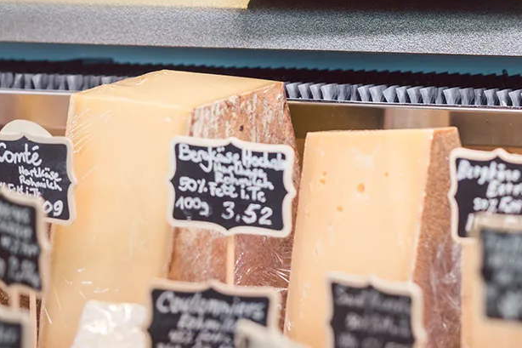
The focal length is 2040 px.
distance the black chalkboard price tag seen at [203, 326] and the cheese wedge wrapped in plastic seen at [140, 194]
(in cm) Reply in plain English.
Somewhere around 17 cm.
Give the depth of the cheese wedge wrapped in plastic seen at [140, 194] relative to the camera. (in cm) Reply in plain English.
Approximately 144 cm.
